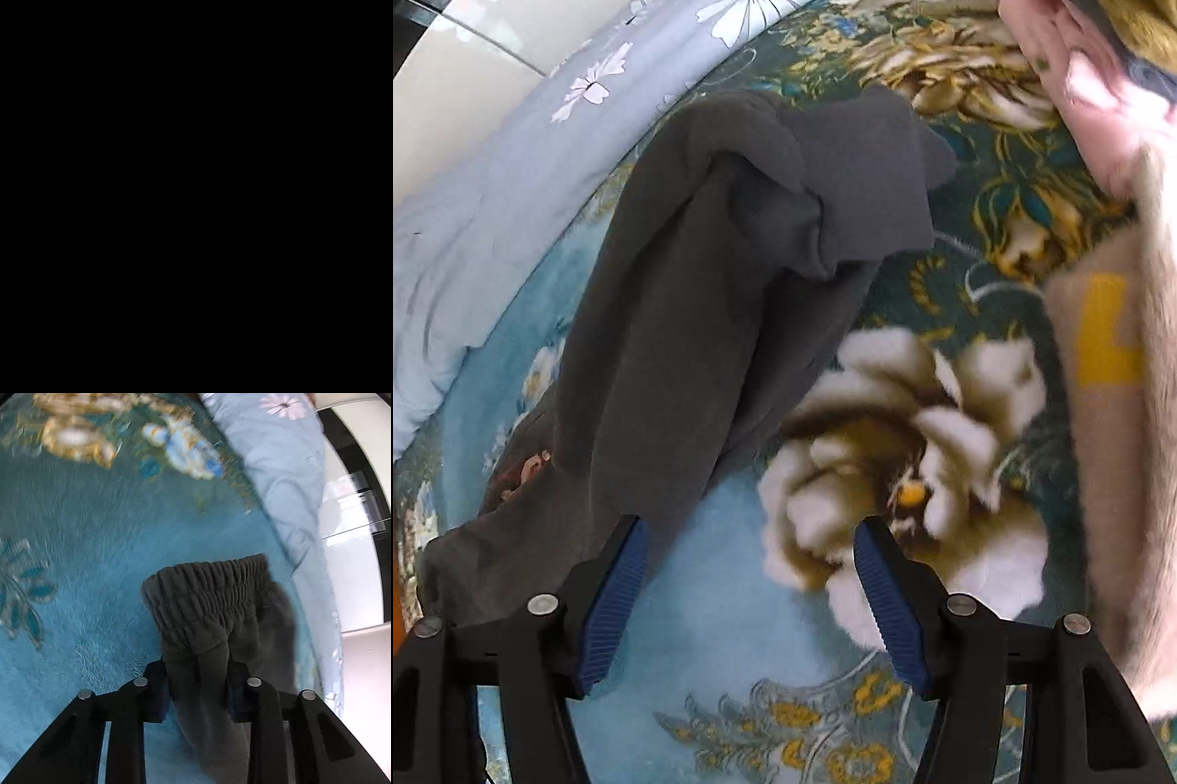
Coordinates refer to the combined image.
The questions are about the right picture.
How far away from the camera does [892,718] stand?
16.5 cm

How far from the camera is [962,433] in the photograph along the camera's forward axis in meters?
0.193

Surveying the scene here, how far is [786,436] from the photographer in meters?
0.237

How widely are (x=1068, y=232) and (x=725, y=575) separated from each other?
0.286 meters

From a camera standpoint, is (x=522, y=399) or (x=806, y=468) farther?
(x=522, y=399)

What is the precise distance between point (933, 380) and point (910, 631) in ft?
0.501

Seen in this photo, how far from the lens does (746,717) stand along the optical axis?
199 millimetres

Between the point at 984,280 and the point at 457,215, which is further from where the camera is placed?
the point at 457,215

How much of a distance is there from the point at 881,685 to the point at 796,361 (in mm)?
179

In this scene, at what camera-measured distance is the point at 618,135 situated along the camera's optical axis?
42.5 centimetres

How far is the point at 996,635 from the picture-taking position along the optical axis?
0.064m

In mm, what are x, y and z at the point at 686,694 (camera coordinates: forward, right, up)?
(221, -62, -204)

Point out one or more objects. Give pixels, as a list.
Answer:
- sweatpants (686,301)

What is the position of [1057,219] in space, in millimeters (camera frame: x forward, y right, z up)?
(188, 158, 99)

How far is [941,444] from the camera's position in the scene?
0.646ft

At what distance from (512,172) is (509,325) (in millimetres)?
270

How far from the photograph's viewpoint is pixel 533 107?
608 mm
